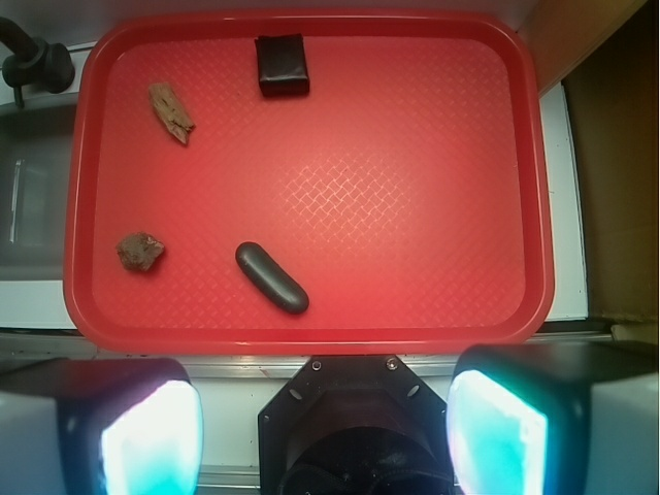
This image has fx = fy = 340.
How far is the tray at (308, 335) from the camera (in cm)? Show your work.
Real size ≈ 41.8 cm
Opposite edges: (70, 183), (546, 183)
Size in the image = 546 − 70 = 476 px
Depth = focal length × real size / size in the image = 340 × 41.8 / 476 = 29.9 cm
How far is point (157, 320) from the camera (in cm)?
29.1
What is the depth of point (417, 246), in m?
0.292
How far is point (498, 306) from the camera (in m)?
0.286
